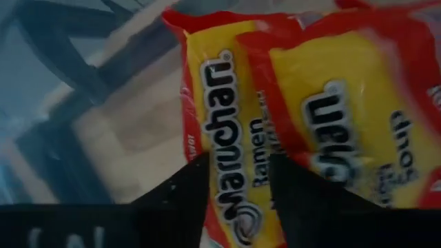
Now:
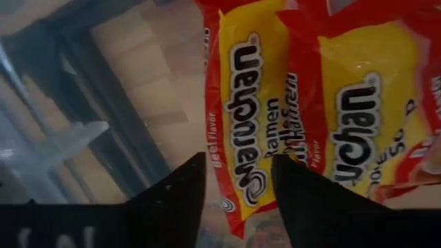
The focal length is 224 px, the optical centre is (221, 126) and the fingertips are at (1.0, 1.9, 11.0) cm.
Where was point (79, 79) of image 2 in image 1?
[63, 162]
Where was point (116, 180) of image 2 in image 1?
out of view
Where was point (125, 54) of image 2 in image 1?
[94, 138]
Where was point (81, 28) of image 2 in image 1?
[63, 123]
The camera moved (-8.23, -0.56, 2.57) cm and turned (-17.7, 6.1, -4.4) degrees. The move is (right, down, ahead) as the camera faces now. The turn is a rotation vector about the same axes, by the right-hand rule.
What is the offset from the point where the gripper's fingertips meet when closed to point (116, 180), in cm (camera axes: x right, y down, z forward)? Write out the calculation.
Same point in image 1: out of view, so can't triangulate
Estimated depth: about 30.1 cm
Right of the camera: about -14.3 cm
Down from the camera: about 7.3 cm
From the fingertips = (right, down, depth) - fingertips = (-14.3, 7.3, 30.1) - (1.0, 1.9, 11.0) = (-15.3, 5.4, 19.1) cm
Between the fingers? no
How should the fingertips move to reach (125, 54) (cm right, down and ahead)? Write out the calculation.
Same point in image 1: (94, 138)
Lens distortion: small
Corrected for the turn = (94, 138) rotated by (17.7, -6.1, 4.4) degrees = (56, 54)
Parallax in x = 56 - 125 = -69 px
Pixels from centre = 56 - 221 = -165 px
Depth = (focal length * move right - pixels from centre * move ahead) / parallax = (224 * (-8.23) - (-165) * 2.57) / (-69) = (-1843.52 - (-424.05)) / (-69) = -1419.47 / (-69) = 20.6 cm
Right of the camera = (x - centre x) * depth / focal length = (125 - 221) * 20.6 / 224 = -8.8 cm
Down from the camera = (y - centre y) * depth / focal length = (54 - 126) * 20.6 / 224 = -6.6 cm
From the fingertips = (right, down, depth) - fingertips = (-8.8, -6.6, 20.6) - (1.0, 1.9, 11.0) = (-9.8, -8.5, 9.6) cm
Between the fingers? no
